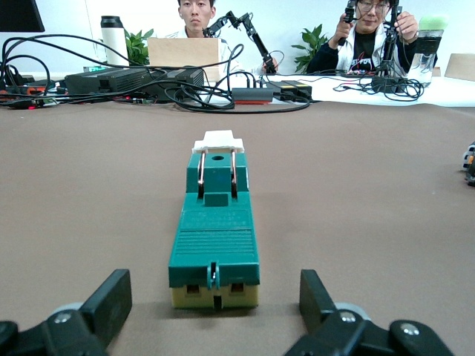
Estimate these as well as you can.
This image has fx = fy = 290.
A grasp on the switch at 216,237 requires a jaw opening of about 4 centimeters.
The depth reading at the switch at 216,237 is 15 centimeters.
